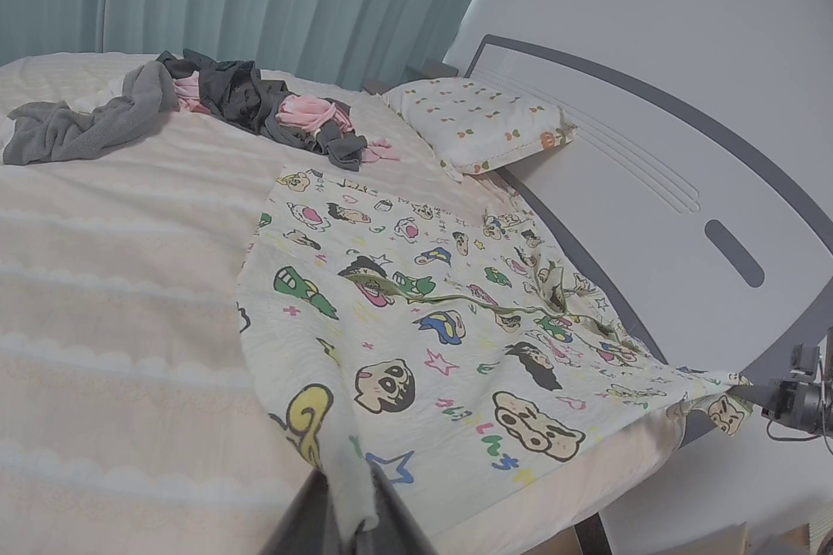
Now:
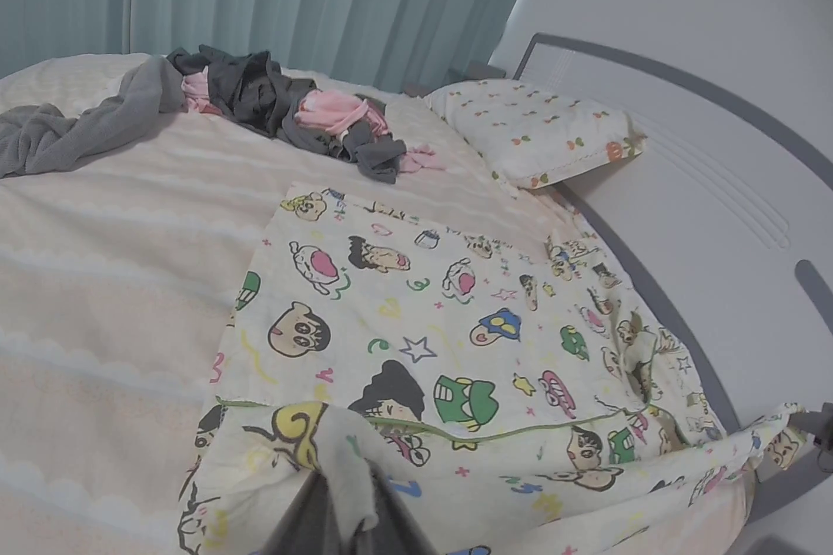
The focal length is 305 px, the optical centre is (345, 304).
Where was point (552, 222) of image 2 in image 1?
[490, 200]
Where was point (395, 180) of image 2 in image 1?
[358, 168]
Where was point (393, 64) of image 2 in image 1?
[354, 62]
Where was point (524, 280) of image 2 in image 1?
[456, 235]
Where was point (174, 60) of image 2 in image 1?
[165, 64]
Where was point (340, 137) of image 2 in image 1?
[314, 134]
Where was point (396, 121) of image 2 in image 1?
[358, 119]
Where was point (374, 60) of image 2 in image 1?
[336, 58]
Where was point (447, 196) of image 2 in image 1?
[399, 179]
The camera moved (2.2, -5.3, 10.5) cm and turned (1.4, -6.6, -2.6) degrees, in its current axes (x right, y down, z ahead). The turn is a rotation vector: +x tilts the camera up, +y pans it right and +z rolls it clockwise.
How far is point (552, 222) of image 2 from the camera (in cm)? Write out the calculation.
Match in image 1: (490, 200)
Lens distortion: too large to triangulate
Depth by eye ≈ 52.1 cm
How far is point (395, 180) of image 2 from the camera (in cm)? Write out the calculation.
Match in image 1: (358, 168)
Lens distortion: small
With the camera's turn undone = (358, 168) rotated by (-1.4, 6.6, 2.6) degrees = (399, 177)
Shift in x = 399 − 395 = 4 px, too small to triangulate
Depth by eye ≈ 42.3 cm
